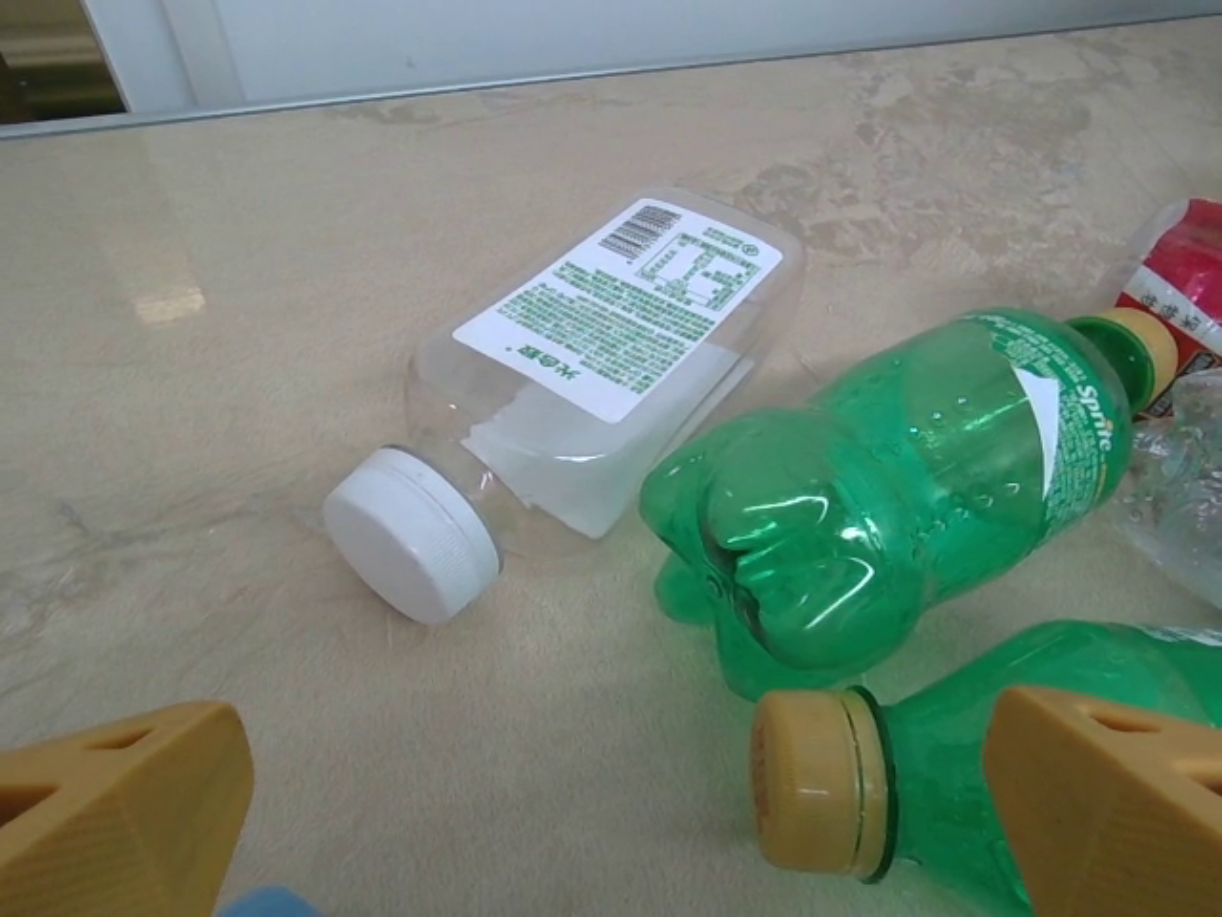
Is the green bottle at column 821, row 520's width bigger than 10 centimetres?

no

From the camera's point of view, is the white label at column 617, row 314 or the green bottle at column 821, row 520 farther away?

white label

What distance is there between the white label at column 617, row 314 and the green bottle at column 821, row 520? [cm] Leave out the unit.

8.7

